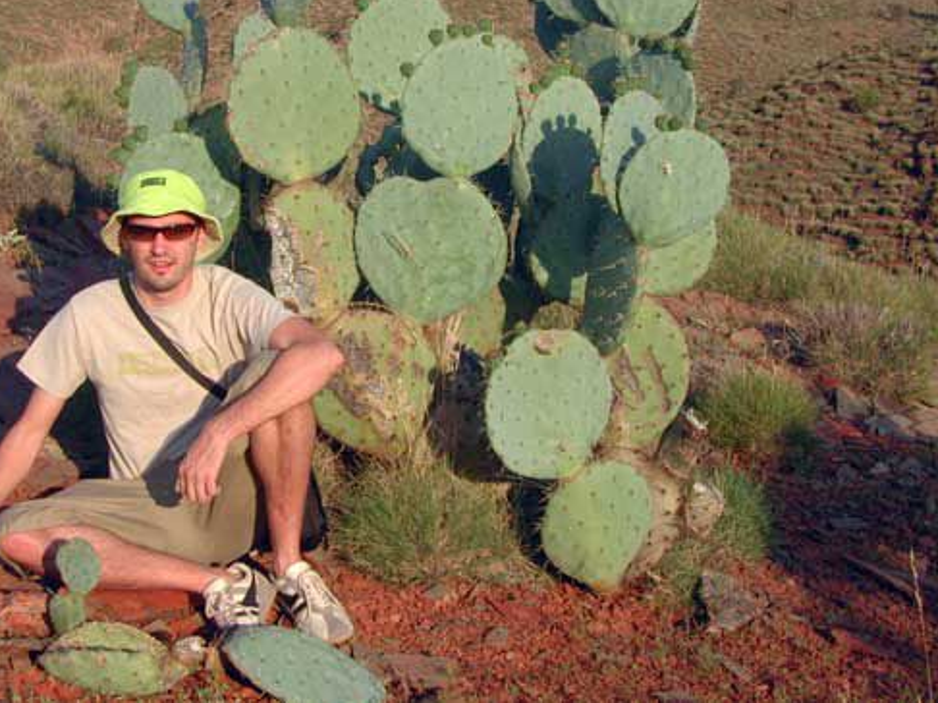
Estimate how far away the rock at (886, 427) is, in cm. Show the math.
Opposite edges: (864, 422), (911, 428)
Physical span ≈ 23.8 cm
Span in pixels = √((911 - 864)² + (428 - 422)²) = 47 px
Focal length ≈ 1210 px
Depth = focal length × physical span / span in pixels = 1210 × 23.8 / 47 = 612.7 cm
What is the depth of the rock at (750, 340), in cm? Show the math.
Opposite edges: (728, 341), (766, 338)
Physical span ≈ 21.8 cm
Span in pixels = √((766 - 728)² + (341 - 338)²) = 38 px
Depth = focal length × physical span / span in pixels = 1210 × 21.8 / 38 = 694.2 cm
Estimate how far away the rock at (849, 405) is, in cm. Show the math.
Opposite edges: (834, 404), (871, 404)
Physical span ≈ 19.3 cm
Span in pixels = 871 - 834 = 37 px
Depth = focal length × physical span / span in pixels = 1210 × 19.3 / 37 = 631.2 cm
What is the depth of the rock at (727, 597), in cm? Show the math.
Opposite edges: (699, 600), (766, 600)
Physical span ≈ 21.7 cm
Span in pixels = 766 - 699 = 67 px
Depth = focal length × physical span / span in pixels = 1210 × 21.7 / 67 = 391.9 cm
